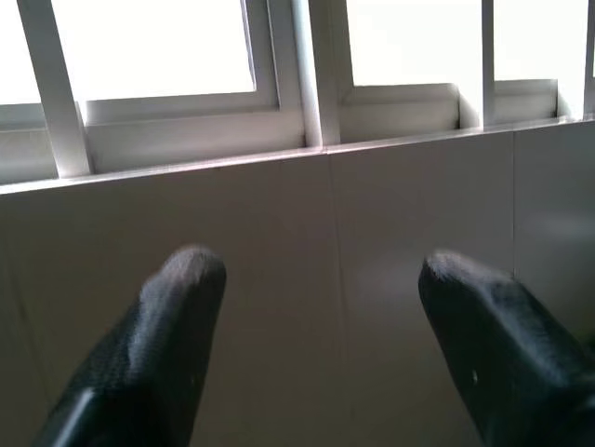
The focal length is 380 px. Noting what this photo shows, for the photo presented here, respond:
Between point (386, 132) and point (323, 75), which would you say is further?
point (386, 132)

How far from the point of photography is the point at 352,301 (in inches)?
11.37

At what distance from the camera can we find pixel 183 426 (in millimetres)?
71

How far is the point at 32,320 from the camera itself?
0.20 m

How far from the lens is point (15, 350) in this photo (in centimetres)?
19.9

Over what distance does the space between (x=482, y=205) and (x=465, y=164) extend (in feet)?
0.14

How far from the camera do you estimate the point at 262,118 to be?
329 millimetres

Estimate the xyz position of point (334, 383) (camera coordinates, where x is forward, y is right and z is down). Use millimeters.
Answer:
(292, 27, 124)

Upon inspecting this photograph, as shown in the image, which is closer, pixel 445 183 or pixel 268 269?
pixel 268 269

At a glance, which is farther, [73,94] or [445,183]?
[445,183]

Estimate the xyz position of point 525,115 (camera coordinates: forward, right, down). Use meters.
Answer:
(0.470, 0.282, -0.134)

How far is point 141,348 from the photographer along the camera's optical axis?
61 mm

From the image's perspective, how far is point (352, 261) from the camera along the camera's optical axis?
0.28 metres

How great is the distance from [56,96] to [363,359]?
11.23 inches

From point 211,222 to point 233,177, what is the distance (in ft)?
0.10

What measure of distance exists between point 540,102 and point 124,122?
0.49m

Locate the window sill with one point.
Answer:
(186, 167)

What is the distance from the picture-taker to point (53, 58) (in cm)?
23.3
